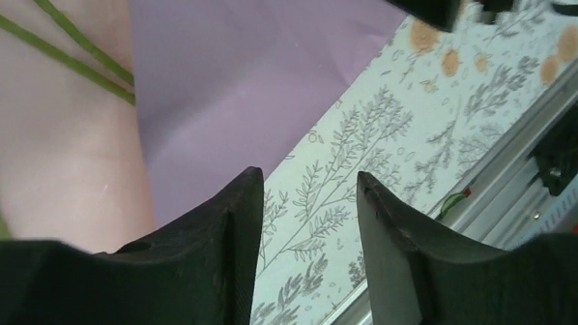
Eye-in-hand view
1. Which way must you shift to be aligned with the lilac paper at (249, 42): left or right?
Left
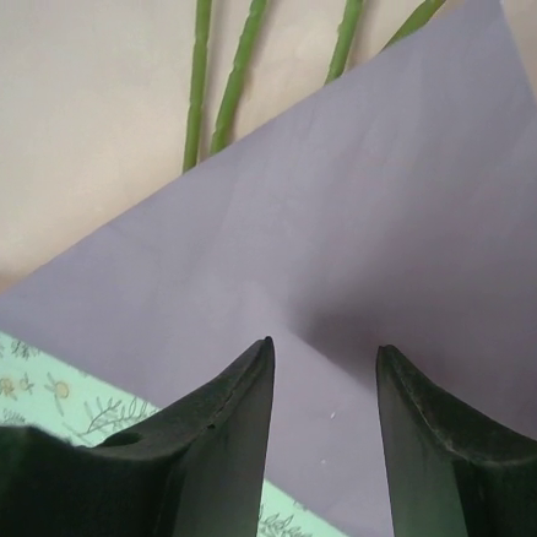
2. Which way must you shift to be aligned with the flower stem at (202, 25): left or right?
Left
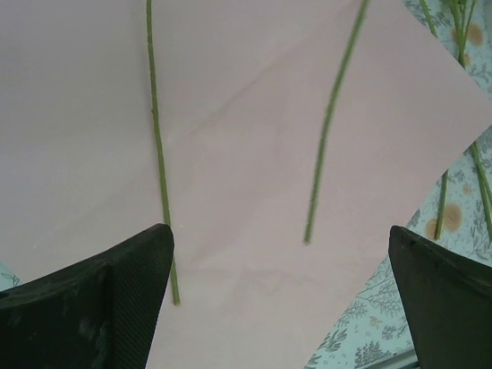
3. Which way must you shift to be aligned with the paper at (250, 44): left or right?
Left
